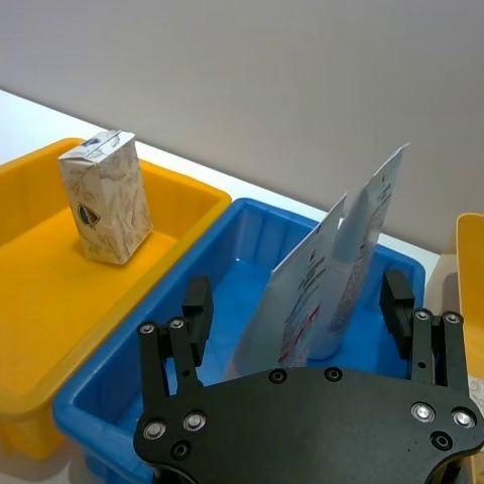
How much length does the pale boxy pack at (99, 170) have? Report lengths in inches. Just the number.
4.3
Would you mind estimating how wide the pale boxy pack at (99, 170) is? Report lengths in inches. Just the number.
2.4
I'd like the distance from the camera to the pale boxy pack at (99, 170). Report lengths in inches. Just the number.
11.1
